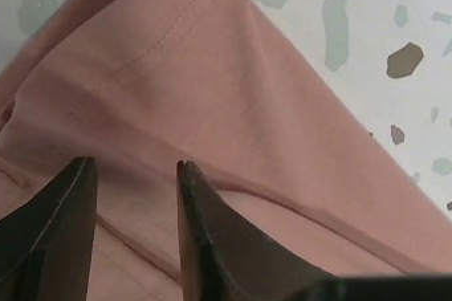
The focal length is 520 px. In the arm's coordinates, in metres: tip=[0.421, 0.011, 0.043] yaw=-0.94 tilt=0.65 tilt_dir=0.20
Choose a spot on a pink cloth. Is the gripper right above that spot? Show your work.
Pink cloth: at (159, 70)
Where the gripper would land: (116, 141)
Gap right in the image ≈ 0.014 m
Gap up in the image ≈ 0.024 m
Image right, in the arm's axes = (cos(yaw), sin(yaw)) = (cos(-0.94), sin(-0.94)) = (0.590, -0.808)
Image up, in the arm's axes = (-sin(yaw), cos(yaw)) = (0.808, 0.590)
Move = gap right × image right + gap up × image up = 0.014 × (0.590, -0.808) + 0.024 × (0.808, 0.590) = (0.028, 0.003) m
Target = tip + move = (0.421, 0.011) + (0.028, 0.003) = (0.449, 0.014) m
Distance to move = √(0.028² + 0.003²) = 0.028 m
Lined up (within 0.02 m)? 0.028 ≥ 0.02, so no
